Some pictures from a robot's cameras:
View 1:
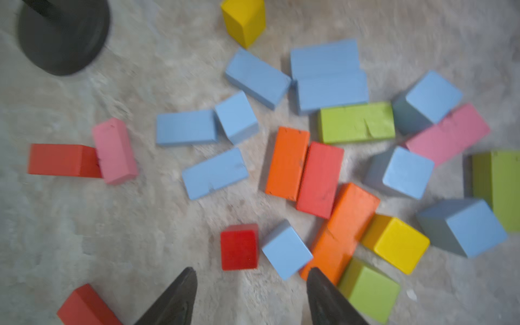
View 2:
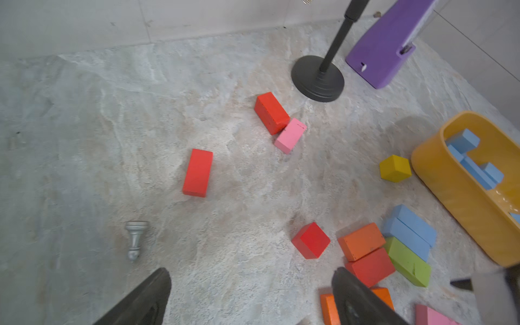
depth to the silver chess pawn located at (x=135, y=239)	19.7 centimeters
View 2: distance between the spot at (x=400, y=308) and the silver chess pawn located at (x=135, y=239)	32.8 centimeters
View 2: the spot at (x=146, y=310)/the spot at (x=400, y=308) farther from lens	the spot at (x=400, y=308)
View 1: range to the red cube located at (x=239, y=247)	14.7 centimeters
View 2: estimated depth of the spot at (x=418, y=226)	26.3 centimeters
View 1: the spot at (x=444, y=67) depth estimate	16.7 centimeters
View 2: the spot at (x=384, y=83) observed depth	39.6 centimeters
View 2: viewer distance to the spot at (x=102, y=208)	21.5 centimeters
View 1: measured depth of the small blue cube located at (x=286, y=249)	14.3 centimeters
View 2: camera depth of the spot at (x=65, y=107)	25.7 centimeters
